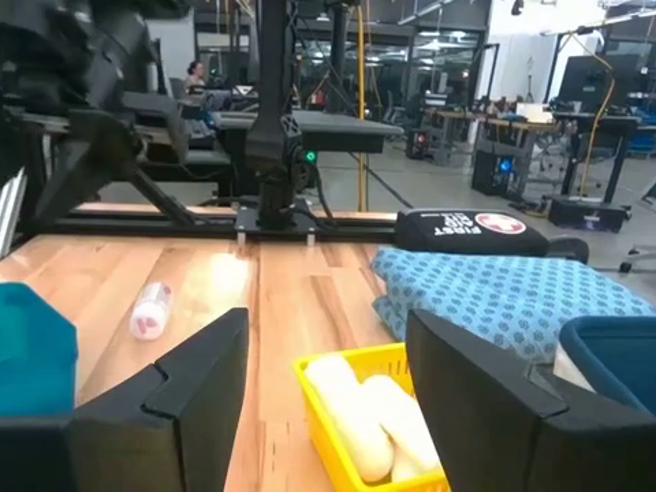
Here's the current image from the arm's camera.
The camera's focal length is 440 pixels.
Distance from the spot at pixel (569, 19) to the spot at pixel (335, 144) (feet)? Answer: 15.2 feet.
Distance from the spot at pixel (571, 201) to the spot at pixel (253, 373) (feet)? Answer: 12.7 feet.
Distance from the spot at pixel (593, 183) to the spot at pixel (569, 116) (feet)? Answer: 2.1 feet.
Next: depth of the spot at pixel (593, 183) minus depth of the spot at pixel (360, 432). [feet] Answer: 12.0 feet.
